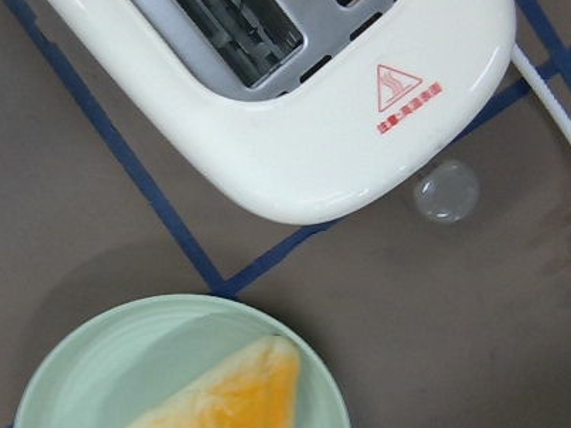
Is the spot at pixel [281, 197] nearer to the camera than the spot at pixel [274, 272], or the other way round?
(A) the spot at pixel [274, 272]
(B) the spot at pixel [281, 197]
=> B
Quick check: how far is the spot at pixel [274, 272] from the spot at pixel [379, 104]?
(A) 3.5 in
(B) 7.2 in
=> B
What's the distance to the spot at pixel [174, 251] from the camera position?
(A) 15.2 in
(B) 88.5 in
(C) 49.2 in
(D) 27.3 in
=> A
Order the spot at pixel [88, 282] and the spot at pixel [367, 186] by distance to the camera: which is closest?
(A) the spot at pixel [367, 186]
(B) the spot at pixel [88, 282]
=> A
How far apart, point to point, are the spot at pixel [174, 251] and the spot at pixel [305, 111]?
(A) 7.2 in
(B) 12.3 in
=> A
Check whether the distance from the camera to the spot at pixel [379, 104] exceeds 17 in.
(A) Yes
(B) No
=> B
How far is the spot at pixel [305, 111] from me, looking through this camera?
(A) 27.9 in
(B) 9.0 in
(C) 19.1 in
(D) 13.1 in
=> B
